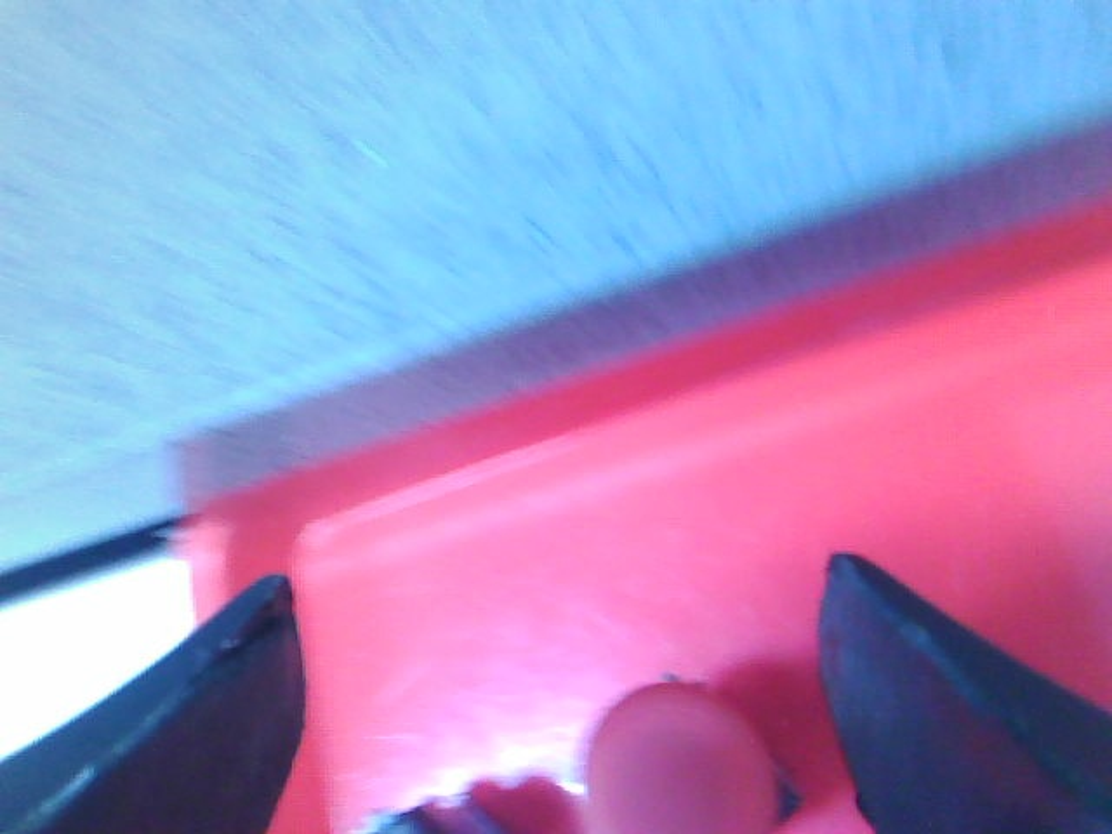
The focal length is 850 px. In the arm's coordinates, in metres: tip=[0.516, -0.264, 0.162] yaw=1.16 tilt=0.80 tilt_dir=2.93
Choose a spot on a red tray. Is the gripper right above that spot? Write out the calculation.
Red tray: at (504, 565)
Where the gripper would land: (634, 677)
Gap right in the picture ≈ -0.047 m
Gap up in the picture ≈ 0.041 m
Picture right, in the arm's axes = (cos(yaw), sin(yaw)) = (cos(1.16), sin(1.16)) = (0.399, 0.917)
Picture up, in the arm's axes = (-sin(yaw), cos(yaw)) = (-0.917, 0.399)
Move = gap right × picture right + gap up × picture up = -0.047 × (0.399, 0.917) + 0.041 × (-0.917, 0.399) = (-0.056, -0.027) m
New position = tip + move = (0.516, -0.264) + (-0.056, -0.027) = (0.460, -0.291) m
Distance to move = √((-0.056)² + (-0.027)²) = 0.062 m
Lined up (within 0.02 m)? 0.062 ≥ 0.02, so no
